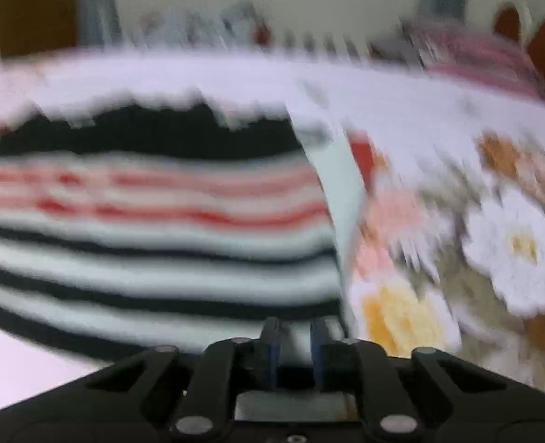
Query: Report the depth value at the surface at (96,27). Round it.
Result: ~150 cm.
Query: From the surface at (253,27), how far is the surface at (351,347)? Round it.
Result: ~148 cm.
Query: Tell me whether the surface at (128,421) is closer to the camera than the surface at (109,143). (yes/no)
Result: Yes.
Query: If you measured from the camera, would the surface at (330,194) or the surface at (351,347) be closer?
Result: The surface at (351,347).
